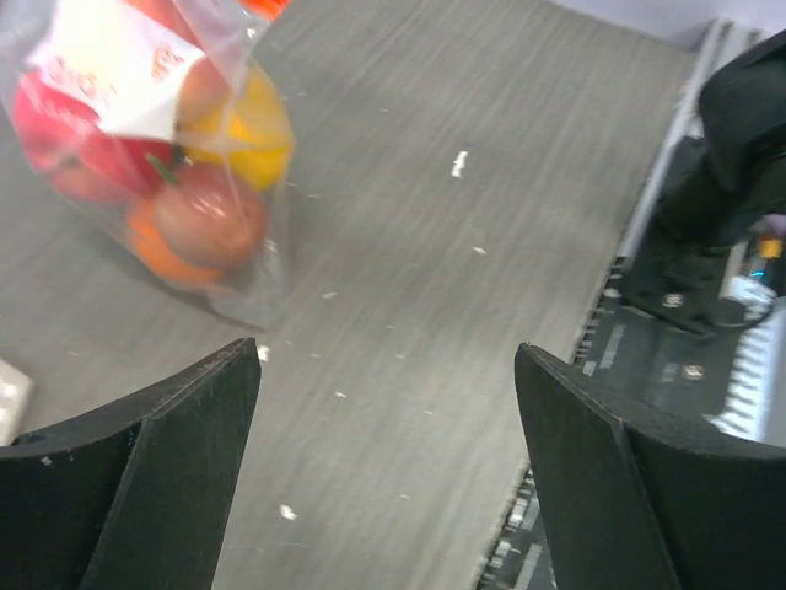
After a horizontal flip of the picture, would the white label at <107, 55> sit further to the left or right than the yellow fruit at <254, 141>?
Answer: right
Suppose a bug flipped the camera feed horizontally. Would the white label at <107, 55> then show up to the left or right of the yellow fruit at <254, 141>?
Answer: right
